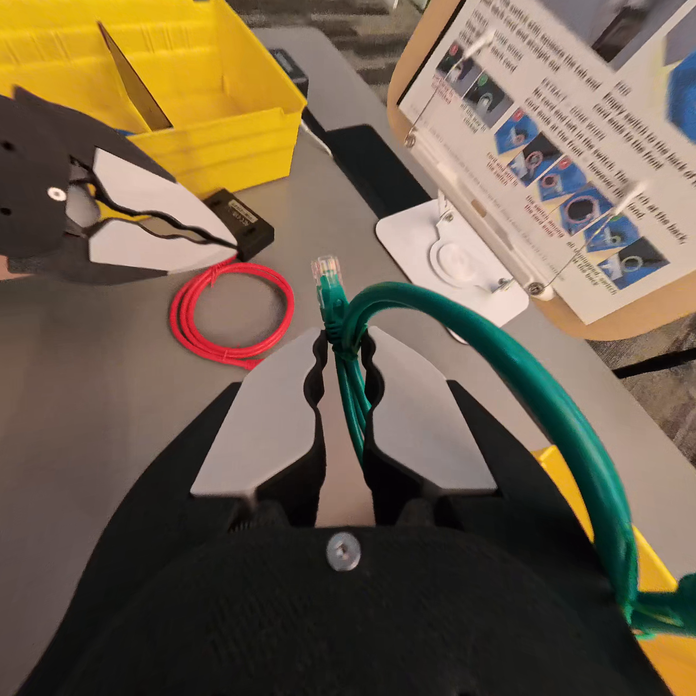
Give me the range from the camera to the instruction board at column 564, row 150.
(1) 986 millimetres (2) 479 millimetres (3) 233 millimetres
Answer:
(3)
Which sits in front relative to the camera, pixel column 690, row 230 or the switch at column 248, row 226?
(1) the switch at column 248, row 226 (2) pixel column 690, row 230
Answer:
(2)
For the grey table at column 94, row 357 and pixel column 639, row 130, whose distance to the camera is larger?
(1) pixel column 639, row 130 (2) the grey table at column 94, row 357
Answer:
(2)
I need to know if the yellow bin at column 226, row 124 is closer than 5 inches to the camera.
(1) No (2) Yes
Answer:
(1)
